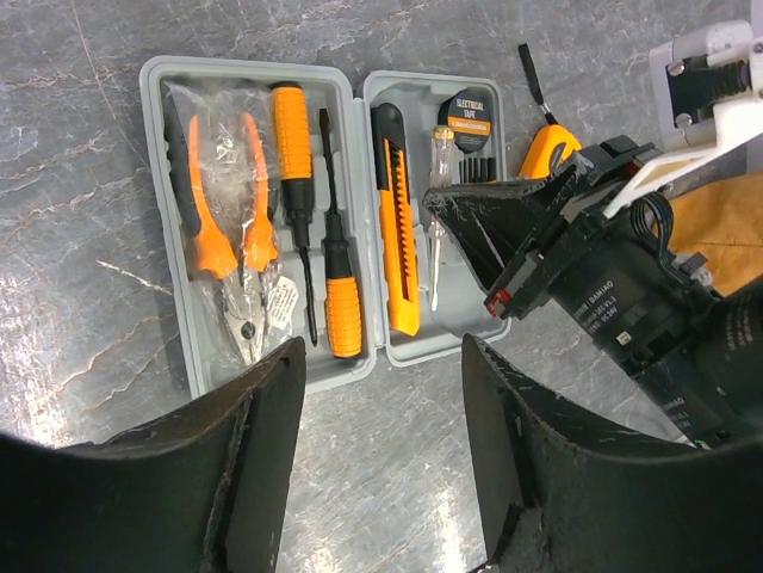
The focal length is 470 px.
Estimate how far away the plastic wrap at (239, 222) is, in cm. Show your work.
True size ~ 4.8 cm
Opposite edges: (183, 230), (271, 219)
Apparent size = sqrt((271 - 183)**2 + (230 - 219)**2) = 89 px
Depth = focal length * true size / apparent size = 470 * 4.8 / 89 = 25.3 cm
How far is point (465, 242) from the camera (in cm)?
29.3
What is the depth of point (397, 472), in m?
0.37
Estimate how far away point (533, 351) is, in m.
0.44
